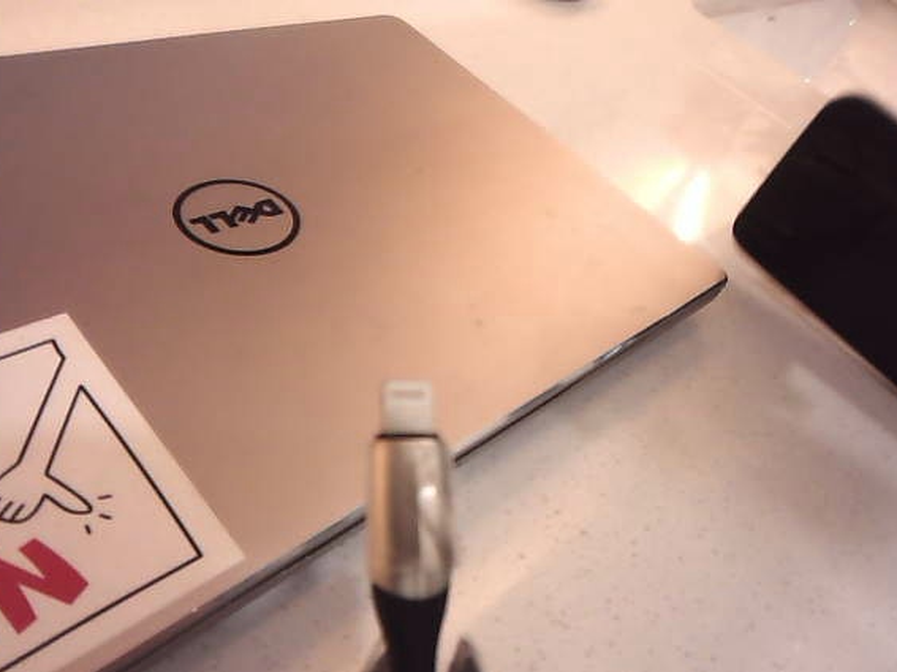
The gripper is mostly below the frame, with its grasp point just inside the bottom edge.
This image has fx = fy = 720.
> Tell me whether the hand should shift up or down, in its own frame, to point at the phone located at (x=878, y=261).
down
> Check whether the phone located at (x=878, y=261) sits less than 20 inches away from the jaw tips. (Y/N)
Y
